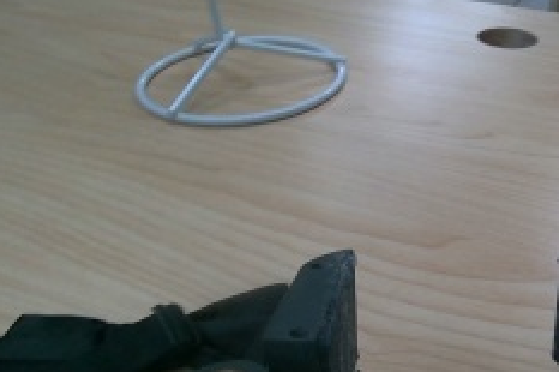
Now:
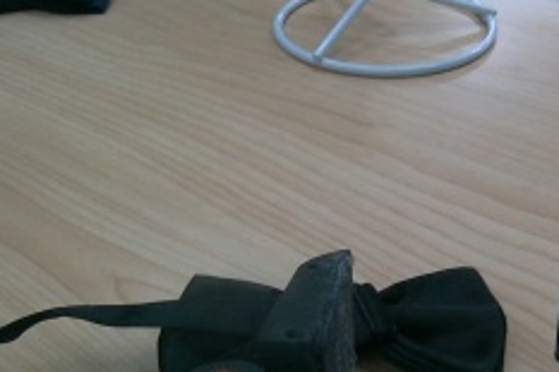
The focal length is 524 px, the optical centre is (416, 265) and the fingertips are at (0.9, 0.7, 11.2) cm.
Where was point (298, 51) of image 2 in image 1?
[155, 108]
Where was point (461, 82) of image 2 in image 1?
[308, 124]
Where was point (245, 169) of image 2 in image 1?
[93, 219]
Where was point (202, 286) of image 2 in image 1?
[30, 325]
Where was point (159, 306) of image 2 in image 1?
out of view
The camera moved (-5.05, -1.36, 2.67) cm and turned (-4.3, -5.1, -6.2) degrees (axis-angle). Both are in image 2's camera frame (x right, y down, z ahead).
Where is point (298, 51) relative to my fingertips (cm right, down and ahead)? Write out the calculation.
Match in image 1: (155, 108)
Lens distortion: small
Corrected for the turn = (155, 108) rotated by (4.3, 5.1, 6.2) degrees = (225, 46)
Disparity in x = 225 - 298 = -73 px
Pixels from centre = 225 - 416 = -191 px
Depth = (focal length * move right - pixels from centre * move ahead) / disparity = (524 * (-5.05) - (-191) * 2.67) / (-73) = (-2646.2 - (-509.97)) / (-73) = -2136.23 / (-73) = 29.3 cm
Right of the camera = (x - centre x) * depth / focal length = (298 - 416) * 29.3 / 524 = -6.6 cm
Down from the camera = (y - centre y) * depth / focal length = (51 - 265) * 29.3 / 524 = -12.0 cm
Offset = (right, down, depth) - fingertips = (-6.6, -12.0, 29.3) - (0.9, 0.7, 11.2) = (-7.5, -12.7, 18.1) cm
Between the fingers? no
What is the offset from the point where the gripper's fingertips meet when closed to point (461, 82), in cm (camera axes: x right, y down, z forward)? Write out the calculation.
Match in image 1: (308, 124)
Lens distortion: small
Corrected for the turn = (308, 124) rotated by (4.3, 5.1, 6.2) degrees = (372, 75)
Disparity in x = 372 - 461 = -89 px
Pixels from centre = 372 - 416 = -44 px
Depth = (focal length * move right - pixels from centre * move ahead) / disparity = (524 * (-5.05) - (-44) * 2.67) / (-89) = (-2646.2 - (-117.48)) / (-89) = -2528.72 / (-89) = 28.4 cm
Right of the camera = (x - centre x) * depth / focal length = (461 - 416) * 28.4 / 524 = 2.4 cm
Down from the camera = (y - centre y) * depth / focal length = (82 - 265) * 28.4 / 524 = -9.9 cm
Offset = (right, down, depth) - fingertips = (2.4, -9.9, 28.4) - (0.9, 0.7, 11.2) = (1.5, -10.6, 17.2) cm
Between the fingers? no
